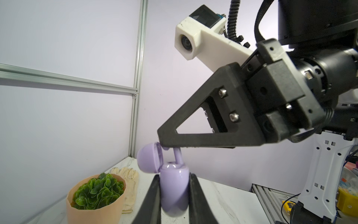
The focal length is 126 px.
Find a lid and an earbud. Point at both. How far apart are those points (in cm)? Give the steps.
Lid: at (149, 159), depth: about 8.8 cm
Earbud: at (177, 156), depth: about 9.6 cm
Gap across the image: about 2.0 cm
Depth gap = 9.6 - 8.8 = 0.8 cm
Straight-line distance = sqrt(gap across the image^2 + depth gap^2) = sqrt(2.0^2 + 0.8^2) = 2.2 cm
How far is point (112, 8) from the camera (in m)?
0.555
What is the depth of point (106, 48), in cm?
55.1
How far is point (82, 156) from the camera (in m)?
0.514
